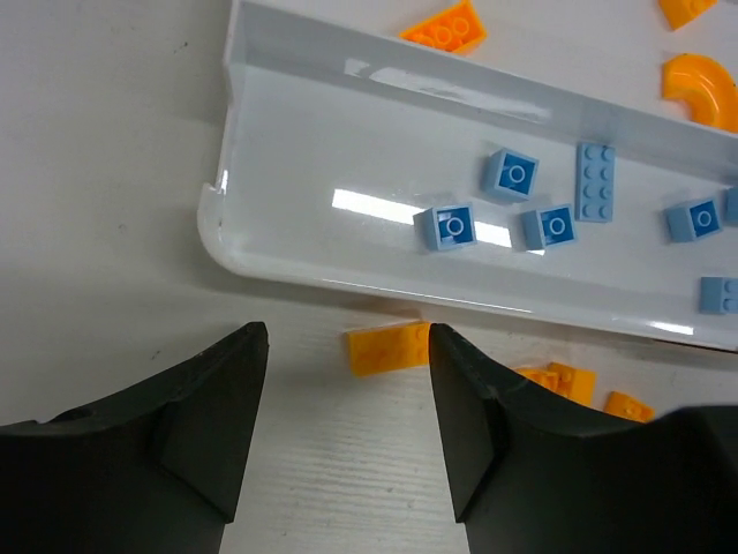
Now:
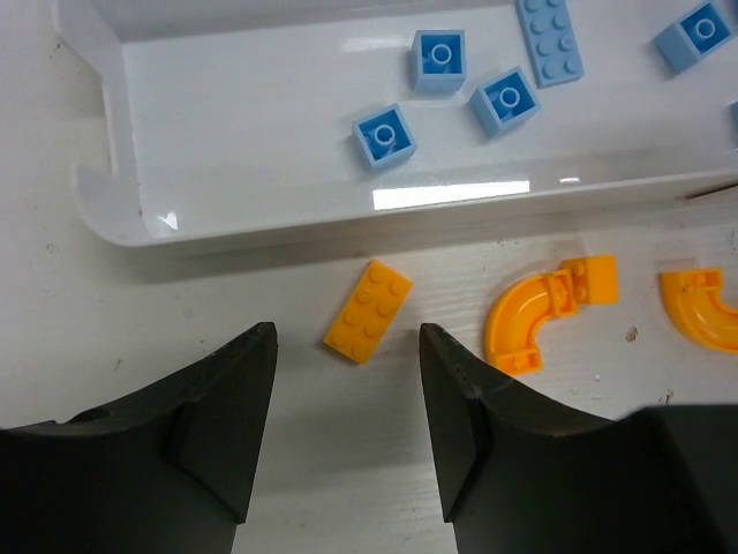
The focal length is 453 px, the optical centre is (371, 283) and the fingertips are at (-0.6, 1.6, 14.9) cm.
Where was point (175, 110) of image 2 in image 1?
[278, 141]
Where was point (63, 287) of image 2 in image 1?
[123, 269]
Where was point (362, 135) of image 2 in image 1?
[437, 221]
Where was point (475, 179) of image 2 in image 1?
[511, 280]
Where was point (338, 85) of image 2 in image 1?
[423, 167]
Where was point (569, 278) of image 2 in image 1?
[555, 380]
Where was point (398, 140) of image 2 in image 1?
[464, 233]
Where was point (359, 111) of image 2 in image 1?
[434, 194]
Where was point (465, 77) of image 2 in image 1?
[528, 198]
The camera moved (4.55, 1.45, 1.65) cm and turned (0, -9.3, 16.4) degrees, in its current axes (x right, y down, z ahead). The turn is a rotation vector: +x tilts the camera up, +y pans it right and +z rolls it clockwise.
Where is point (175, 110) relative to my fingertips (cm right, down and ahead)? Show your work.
Match in image 1: (278, 141)
Lens distortion: small
With the camera's turn undone = (278, 141) rotated by (0, 9.3, -16.4) degrees = (317, 166)
Disparity in x = 317 - 175 = 142 px
Pixels from centre = 317 - 371 = -54 px
Depth = (focal length * move right - pixels from centre * move ahead) / disparity = (453 * 4.55 - (-54) * 1.65) / 142 = (2061.15 - (-89.1)) / 142 = 2150.25 / 142 = 15.1 cm
Right of the camera = (x - centre x) * depth / focal length = (175 - 371) * 15.1 / 453 = -6.5 cm
Down from the camera = (y - centre y) * depth / focal length = (110 - 283) * 15.1 / 453 = -5.8 cm
From the fingertips = (right, down, depth) - fingertips = (-6.5, -5.8, 15.1) - (-0.6, 1.6, 14.9) = (-5.9, -7.4, 0.2) cm
Between the fingers? no
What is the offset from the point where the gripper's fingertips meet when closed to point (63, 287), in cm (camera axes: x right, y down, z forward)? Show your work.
Match in image 1: (123, 269)
Lens distortion: small
With the camera's turn undone = (123, 269) rotated by (0, 9.3, -16.4) degrees = (216, 326)
Disparity in x = 216 - 63 = 153 px
Pixels from centre = 216 - 371 = -155 px
Depth = (focal length * move right - pixels from centre * move ahead) / disparity = (453 * 4.55 - (-155) * 1.65) / 153 = (2061.15 - (-255.75)) / 153 = 2316.9 / 153 = 15.1 cm
Right of the camera ≈ -10.4 cm
Down from the camera ≈ 0.1 cm
From the fingertips = (right, down, depth) - fingertips = (-10.4, 0.1, 15.1) - (-0.6, 1.6, 14.9) = (-9.8, -1.5, 0.2) cm
Between the fingers? no
